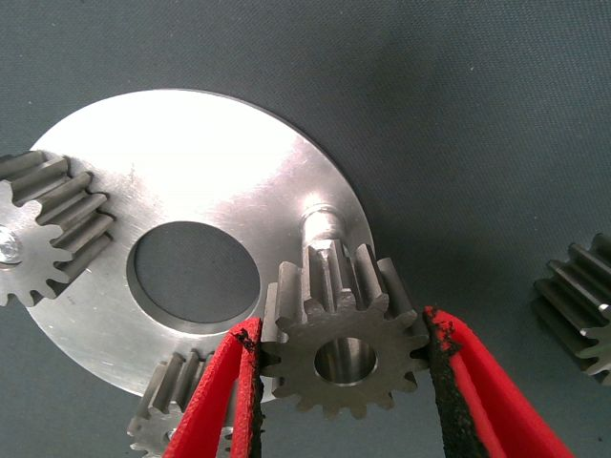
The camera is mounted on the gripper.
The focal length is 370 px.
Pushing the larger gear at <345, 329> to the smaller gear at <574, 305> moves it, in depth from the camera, farther
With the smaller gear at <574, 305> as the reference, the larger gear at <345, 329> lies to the left in the picture.
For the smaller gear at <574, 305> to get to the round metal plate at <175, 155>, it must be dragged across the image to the left.
